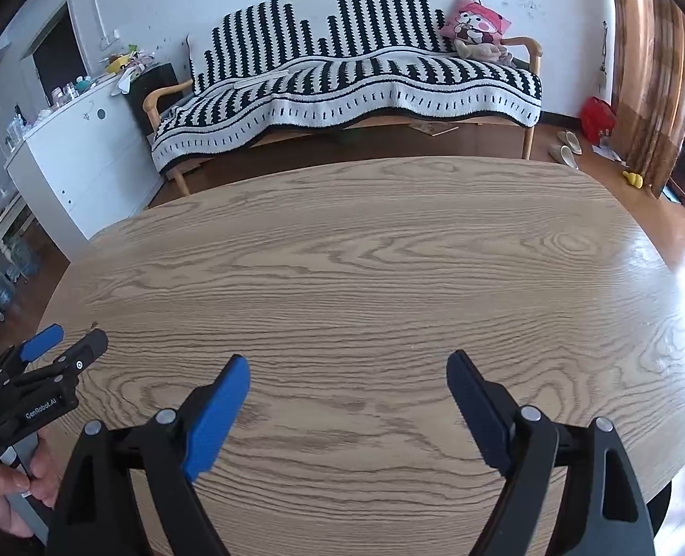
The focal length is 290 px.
When you look at this photo, can you tell me which of the two, the floor at pixel (487, 141) or the spot at pixel (198, 207), is positioned farther away from the camera that took it? Answer: The floor at pixel (487, 141)
Between the spot at pixel (305, 393) and the spot at pixel (242, 111), which is further from where the shot was taken? Answer: The spot at pixel (242, 111)
Could you estimate how far the spot at pixel (281, 110) is from the camera? Answer: 87.4 centimetres
